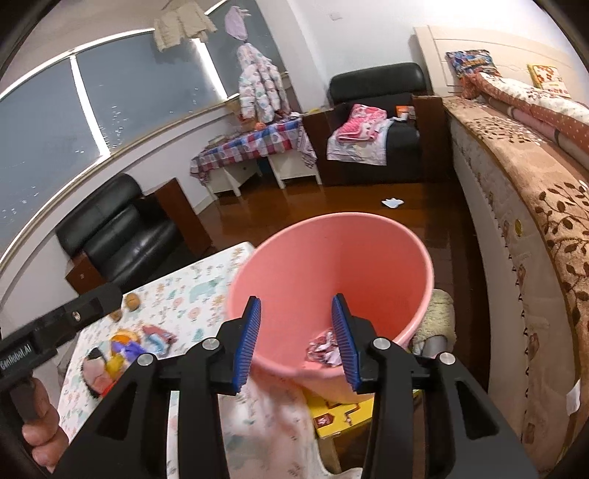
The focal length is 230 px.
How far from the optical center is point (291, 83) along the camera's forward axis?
1761 millimetres

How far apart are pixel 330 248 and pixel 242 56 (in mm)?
1944

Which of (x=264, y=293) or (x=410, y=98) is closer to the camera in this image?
(x=264, y=293)

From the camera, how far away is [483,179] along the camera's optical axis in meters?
0.541

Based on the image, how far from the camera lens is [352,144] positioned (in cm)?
124.5

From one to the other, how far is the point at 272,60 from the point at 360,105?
3.640ft

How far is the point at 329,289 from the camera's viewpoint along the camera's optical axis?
0.364 metres

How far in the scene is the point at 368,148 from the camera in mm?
1207

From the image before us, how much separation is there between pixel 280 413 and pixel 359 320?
0.208 m

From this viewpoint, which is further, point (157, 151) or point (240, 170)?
point (240, 170)

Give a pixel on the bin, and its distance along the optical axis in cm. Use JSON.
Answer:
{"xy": [401, 258], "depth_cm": 25.4}

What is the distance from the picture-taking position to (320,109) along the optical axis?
142.0cm

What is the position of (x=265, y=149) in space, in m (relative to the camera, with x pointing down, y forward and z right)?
(-0.706, 1.618, -0.231)

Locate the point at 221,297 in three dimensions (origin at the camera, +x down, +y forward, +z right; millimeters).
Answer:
(78, 308, -107)

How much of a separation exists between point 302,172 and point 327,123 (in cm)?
48.7

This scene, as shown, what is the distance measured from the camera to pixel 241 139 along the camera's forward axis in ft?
5.460

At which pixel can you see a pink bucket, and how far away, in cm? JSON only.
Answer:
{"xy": [331, 265], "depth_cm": 34.2}

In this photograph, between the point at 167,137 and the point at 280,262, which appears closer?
the point at 280,262

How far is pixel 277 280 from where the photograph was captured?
31.3 cm
